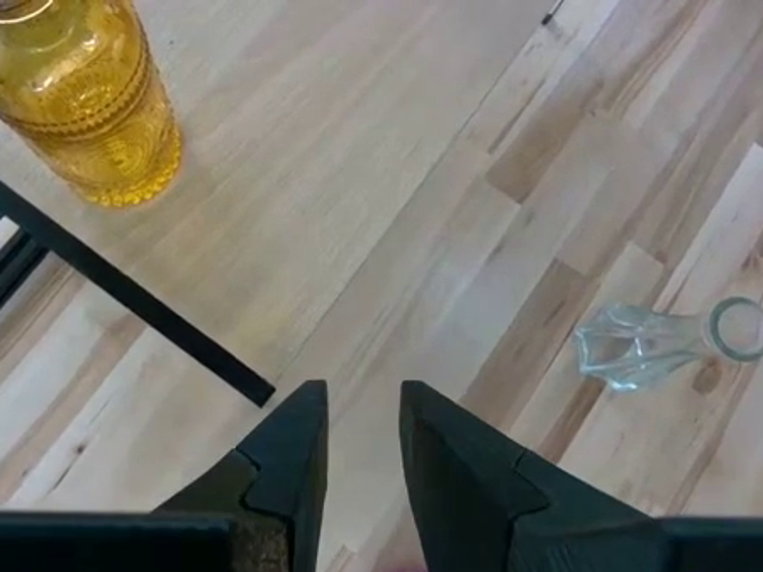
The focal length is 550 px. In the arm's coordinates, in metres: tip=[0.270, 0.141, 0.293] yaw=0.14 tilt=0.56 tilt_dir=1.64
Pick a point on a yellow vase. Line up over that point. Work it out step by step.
Yellow vase: at (55, 53)
Spot straight below the gripper: (318, 421)
Gap right in the image ≈ -0.097 m
Gap up in the image ≈ 0.118 m
Image right, in the arm's axes = (cos(yaw), sin(yaw)) = (cos(0.14), sin(0.14)) = (0.990, 0.140)
Image up, in the arm's axes = (-sin(yaw), cos(yaw)) = (-0.140, 0.990)
Move = gap right × image right + gap up × image up = -0.097 × (0.990, 0.140) + 0.118 × (-0.140, 0.990) = (-0.113, 0.103) m
Goal = tip + move = (0.270, 0.141) + (-0.113, 0.103) = (0.157, 0.244) m
Length of the move = √((-0.113)² + 0.103²) = 0.153 m
Lined up before moving (within 0.02 m)? 0.153 ≥ 0.02, so no
